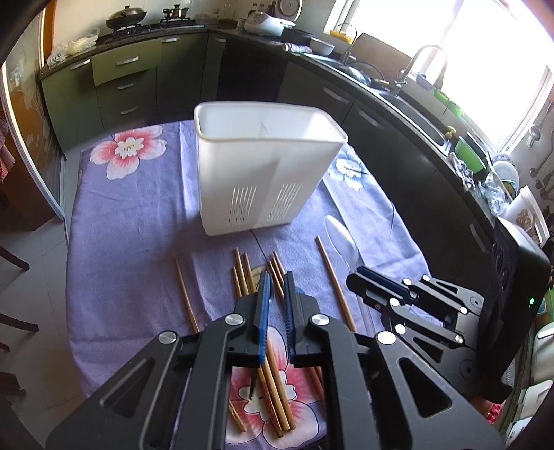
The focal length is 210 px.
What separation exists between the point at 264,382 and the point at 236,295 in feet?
0.362

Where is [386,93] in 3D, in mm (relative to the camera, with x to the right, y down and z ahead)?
(546, -652, 789)

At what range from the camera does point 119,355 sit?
0.159m

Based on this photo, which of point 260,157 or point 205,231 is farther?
point 205,231

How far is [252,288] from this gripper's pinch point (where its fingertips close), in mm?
129

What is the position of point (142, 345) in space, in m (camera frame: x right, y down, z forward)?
(-0.148, 0.133, 0.176)

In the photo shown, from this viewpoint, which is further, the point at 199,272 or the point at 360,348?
the point at 199,272

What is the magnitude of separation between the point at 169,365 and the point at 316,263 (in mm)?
257

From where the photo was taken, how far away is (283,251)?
0.290 m

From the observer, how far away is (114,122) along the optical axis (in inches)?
44.61

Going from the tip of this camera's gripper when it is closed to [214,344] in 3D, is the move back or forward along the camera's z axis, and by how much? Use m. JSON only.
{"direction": "back", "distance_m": 0.067}

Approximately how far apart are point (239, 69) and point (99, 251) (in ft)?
4.262

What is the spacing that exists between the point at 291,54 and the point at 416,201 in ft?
2.765

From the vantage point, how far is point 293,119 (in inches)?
8.26

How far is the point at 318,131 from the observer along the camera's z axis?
0.221m

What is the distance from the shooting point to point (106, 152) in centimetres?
29.7

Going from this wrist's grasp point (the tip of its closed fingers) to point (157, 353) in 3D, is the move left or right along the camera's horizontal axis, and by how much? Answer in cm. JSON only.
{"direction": "left", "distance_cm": 4.1}

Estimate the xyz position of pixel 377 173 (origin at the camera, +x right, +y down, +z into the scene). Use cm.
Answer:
(40.9, -21.3, 76.1)

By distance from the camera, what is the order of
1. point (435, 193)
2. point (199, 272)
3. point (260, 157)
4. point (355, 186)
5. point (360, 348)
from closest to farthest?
point (360, 348) < point (260, 157) < point (199, 272) < point (355, 186) < point (435, 193)

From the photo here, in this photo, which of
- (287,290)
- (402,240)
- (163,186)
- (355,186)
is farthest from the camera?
(355,186)

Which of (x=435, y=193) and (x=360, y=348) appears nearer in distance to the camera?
(x=360, y=348)

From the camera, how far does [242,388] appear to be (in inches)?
7.17

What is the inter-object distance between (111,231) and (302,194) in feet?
0.867

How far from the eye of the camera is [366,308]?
0.897ft

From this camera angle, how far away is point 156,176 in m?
0.300

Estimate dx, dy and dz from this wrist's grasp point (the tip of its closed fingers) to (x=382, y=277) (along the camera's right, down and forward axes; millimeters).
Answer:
(93, 9, 34)

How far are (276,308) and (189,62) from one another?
1727 mm
